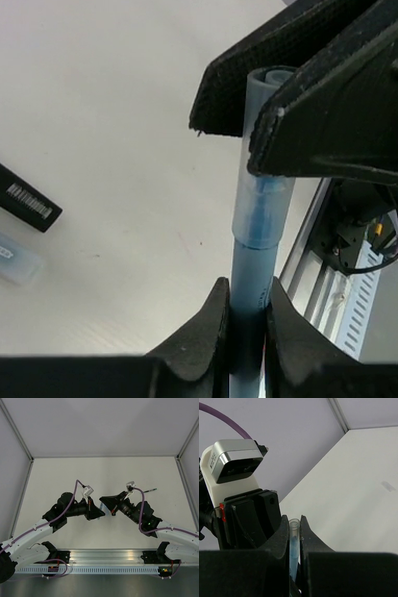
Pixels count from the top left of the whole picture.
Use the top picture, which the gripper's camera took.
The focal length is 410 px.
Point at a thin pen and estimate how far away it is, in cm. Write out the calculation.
Position in the image: (250, 262)
Edge pixels: (234, 237), (279, 241)
Size in the image = √((279 − 234)² + (241 − 237)²) = 45 px
Real size ≈ 1.2 cm
Distance from the camera = focal length × real size ÷ size in the image = 410 × 1.2 ÷ 45 = 10.9 cm
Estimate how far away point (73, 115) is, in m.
0.355
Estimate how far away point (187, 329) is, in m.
0.097
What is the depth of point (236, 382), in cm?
12.9
